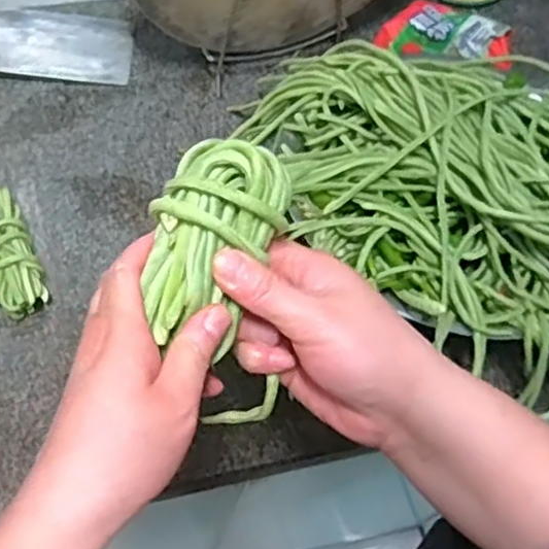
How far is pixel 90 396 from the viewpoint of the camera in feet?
0.904

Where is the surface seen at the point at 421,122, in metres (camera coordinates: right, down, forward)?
(0.119, -0.128, 0.606)

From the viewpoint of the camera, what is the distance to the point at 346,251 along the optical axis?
572mm

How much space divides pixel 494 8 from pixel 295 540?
35.38 inches

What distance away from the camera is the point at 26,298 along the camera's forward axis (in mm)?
562

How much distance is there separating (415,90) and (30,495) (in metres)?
0.482

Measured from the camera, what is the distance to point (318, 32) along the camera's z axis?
0.808 m

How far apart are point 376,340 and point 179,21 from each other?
0.509 meters

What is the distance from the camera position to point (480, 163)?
581 mm

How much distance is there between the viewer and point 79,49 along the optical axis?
0.766 m

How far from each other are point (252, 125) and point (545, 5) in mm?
482

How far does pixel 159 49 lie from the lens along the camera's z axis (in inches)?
31.12

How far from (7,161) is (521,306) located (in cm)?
49.4

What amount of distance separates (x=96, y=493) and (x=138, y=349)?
6.2 centimetres

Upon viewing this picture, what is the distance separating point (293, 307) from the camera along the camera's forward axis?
320 millimetres

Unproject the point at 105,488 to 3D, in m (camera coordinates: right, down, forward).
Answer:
(-0.069, 0.086, 0.266)

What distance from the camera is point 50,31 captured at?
77.1cm

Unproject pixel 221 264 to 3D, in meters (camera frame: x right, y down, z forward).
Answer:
(-0.027, -0.004, 0.319)
